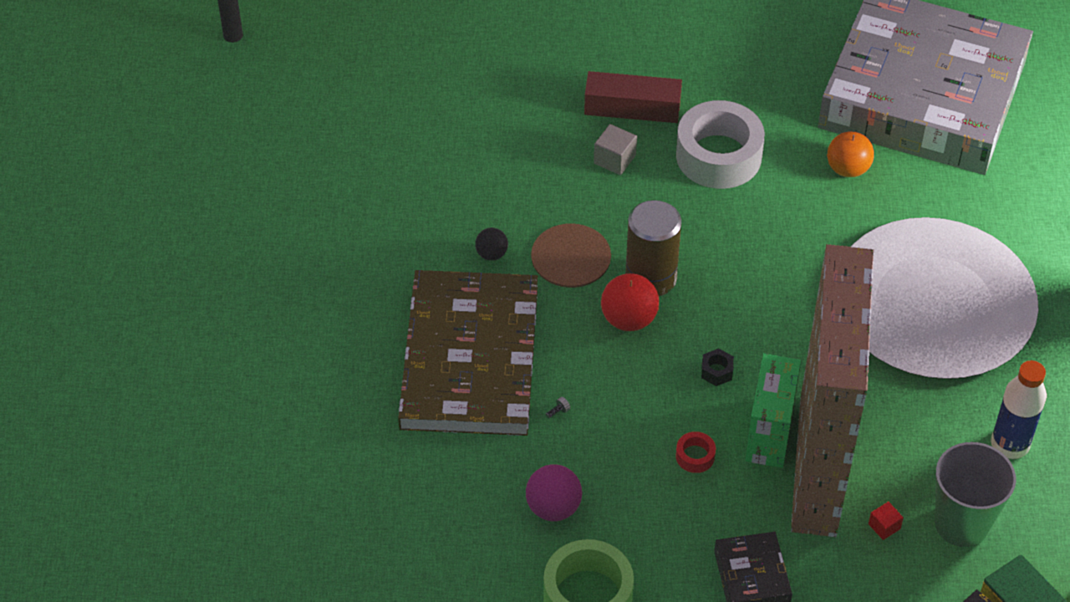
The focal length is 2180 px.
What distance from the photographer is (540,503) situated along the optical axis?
8.321 ft

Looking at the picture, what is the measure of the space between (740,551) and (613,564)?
0.489ft

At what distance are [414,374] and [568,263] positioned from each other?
27.2cm

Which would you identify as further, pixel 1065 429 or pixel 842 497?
pixel 1065 429

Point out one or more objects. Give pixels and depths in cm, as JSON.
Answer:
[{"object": "cup", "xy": [970, 492], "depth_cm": 257.6}, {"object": "bolt", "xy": [559, 407], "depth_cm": 266.3}]

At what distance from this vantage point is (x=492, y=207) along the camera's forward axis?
2.88 m

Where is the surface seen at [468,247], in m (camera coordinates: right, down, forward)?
(-0.087, -0.070, 2.834)

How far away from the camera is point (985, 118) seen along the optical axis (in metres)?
2.89

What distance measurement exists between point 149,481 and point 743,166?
0.88 metres

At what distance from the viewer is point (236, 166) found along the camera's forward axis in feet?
9.58

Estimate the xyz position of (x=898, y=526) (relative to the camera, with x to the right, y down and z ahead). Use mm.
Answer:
(427, 265, 2560)

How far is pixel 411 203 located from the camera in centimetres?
287.9

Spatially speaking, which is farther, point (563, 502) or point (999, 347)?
point (999, 347)

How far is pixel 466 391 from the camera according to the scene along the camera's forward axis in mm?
2662

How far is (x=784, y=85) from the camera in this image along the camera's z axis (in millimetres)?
3010

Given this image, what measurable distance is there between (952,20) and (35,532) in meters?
1.41

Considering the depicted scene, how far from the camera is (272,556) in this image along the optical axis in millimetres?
2549
